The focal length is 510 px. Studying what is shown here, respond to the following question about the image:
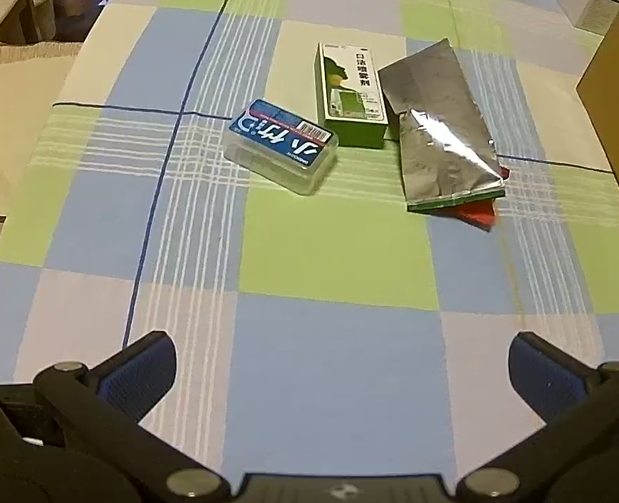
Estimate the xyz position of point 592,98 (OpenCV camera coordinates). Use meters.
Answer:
(0.321, -0.172, 0.501)

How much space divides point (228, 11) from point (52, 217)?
0.299m

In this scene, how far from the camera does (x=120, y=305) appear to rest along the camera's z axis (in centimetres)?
32.0

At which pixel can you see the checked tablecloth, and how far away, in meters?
(340,270), 0.359 meters

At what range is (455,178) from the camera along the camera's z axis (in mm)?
383

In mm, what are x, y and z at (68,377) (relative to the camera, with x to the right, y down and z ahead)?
(-47, 25, 90)

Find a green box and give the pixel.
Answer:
(353,96)

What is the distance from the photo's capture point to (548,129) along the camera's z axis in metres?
0.487

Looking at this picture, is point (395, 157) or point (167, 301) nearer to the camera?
point (167, 301)

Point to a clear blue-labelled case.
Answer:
(282, 147)

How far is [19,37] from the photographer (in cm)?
109.9

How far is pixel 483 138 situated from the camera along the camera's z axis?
0.390m

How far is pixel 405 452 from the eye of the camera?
29.5 cm

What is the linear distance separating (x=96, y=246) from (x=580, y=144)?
0.472 m

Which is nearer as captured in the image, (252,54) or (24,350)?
(24,350)

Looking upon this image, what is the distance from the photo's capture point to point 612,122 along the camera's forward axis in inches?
18.31

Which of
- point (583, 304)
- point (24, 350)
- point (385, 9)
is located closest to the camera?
point (24, 350)

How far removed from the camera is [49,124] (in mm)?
389

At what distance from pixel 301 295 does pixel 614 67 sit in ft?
1.362

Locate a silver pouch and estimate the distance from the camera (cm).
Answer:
[442, 126], 39.1 cm
